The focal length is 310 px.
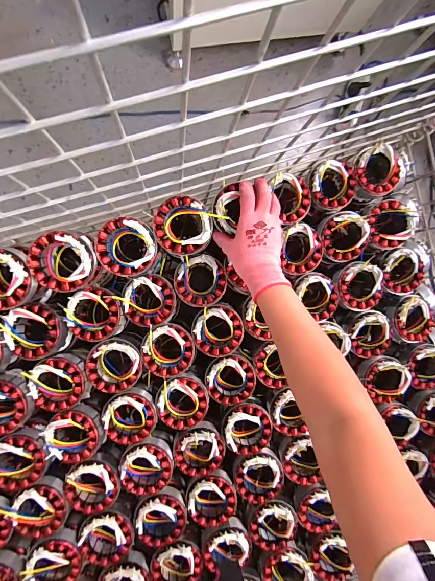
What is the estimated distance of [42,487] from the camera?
1.644ft

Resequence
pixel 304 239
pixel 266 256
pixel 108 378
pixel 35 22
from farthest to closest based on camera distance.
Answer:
1. pixel 35 22
2. pixel 304 239
3. pixel 108 378
4. pixel 266 256

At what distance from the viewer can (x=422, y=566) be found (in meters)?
0.20

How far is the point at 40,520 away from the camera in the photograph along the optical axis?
51.2cm

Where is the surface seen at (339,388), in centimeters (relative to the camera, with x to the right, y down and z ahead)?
(12.4, 10.0, 32.1)

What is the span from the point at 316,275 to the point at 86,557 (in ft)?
1.97

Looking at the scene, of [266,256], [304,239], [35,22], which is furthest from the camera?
[35,22]

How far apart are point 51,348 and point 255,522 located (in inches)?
17.80

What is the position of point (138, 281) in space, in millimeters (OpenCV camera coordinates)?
(-125, -14, 496)

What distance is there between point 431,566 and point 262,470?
0.43 metres

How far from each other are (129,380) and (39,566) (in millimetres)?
325

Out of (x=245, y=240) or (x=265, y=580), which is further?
(x=265, y=580)

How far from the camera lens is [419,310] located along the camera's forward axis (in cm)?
59.5

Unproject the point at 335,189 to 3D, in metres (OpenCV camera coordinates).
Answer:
(0.222, -0.190, 0.593)

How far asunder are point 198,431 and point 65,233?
14.71 inches

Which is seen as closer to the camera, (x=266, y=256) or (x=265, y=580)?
(x=266, y=256)

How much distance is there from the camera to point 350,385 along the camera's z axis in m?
0.32

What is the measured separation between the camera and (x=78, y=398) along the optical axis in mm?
502

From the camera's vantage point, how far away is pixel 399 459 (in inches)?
10.87

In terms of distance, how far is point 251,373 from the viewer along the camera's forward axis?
548 mm

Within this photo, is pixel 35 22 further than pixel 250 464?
Yes

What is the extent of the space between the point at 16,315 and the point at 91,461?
0.867ft

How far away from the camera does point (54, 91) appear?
857 mm
